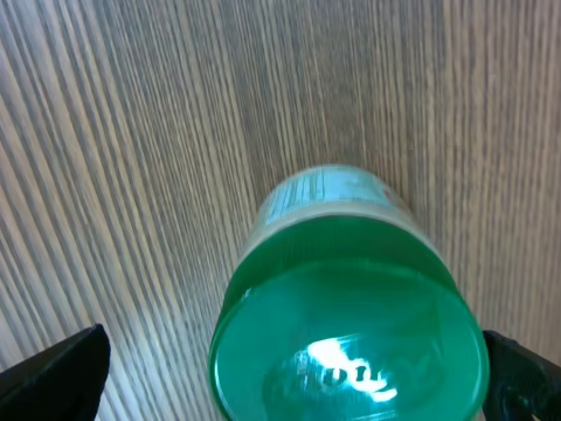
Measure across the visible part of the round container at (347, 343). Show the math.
Actual size ≈ 5.1 cm
Edge pixels: (227, 293), (458, 293)
Apparent size = 458 − 227 = 231 px
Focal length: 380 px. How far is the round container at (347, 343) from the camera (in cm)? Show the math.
Distance from the camera = focal length × actual size ÷ apparent size = 380 × 5.1 ÷ 231 = 8.4 cm
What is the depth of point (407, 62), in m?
0.144
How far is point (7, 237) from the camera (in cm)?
17.7
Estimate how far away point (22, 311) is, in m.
0.191
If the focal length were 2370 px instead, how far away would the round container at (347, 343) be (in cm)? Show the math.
Distance from the camera = focal length × actual size ÷ apparent size = 2370 × 5.1 ÷ 231 = 52.3 cm
